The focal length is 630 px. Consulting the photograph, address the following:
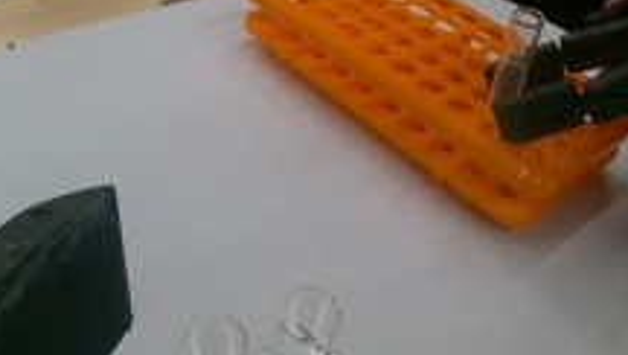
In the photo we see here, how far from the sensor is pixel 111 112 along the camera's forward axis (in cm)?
37.3

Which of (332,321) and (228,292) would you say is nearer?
(332,321)

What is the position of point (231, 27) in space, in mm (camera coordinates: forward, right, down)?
(468, -59, -108)

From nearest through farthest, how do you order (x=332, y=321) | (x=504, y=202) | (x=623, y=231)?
(x=332, y=321), (x=504, y=202), (x=623, y=231)

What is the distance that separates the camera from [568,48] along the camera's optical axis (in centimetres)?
32.4

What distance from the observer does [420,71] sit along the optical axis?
362 millimetres

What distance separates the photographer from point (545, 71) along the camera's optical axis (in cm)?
32.1

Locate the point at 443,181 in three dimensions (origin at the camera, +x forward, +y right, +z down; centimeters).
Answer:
(36.6, 7.6, 0.3)

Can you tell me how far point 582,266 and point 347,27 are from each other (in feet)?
0.65

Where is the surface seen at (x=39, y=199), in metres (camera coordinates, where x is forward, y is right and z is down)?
(0.314, -0.131, 0.011)

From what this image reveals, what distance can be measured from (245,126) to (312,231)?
3.57 inches

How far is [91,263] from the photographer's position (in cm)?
8.2

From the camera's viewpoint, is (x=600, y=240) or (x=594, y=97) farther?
(x=600, y=240)

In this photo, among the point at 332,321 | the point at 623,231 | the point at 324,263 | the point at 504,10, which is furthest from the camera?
the point at 504,10

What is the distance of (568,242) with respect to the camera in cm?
34.0

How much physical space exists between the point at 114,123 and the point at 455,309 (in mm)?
213

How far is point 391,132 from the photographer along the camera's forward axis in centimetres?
36.4

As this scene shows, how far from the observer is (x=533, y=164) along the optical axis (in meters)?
0.31

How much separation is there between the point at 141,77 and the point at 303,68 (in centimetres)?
10.1

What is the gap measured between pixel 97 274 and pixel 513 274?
0.27 meters

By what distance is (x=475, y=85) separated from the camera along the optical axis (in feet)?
1.18

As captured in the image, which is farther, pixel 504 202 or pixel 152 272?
pixel 504 202

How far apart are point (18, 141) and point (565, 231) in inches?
11.82
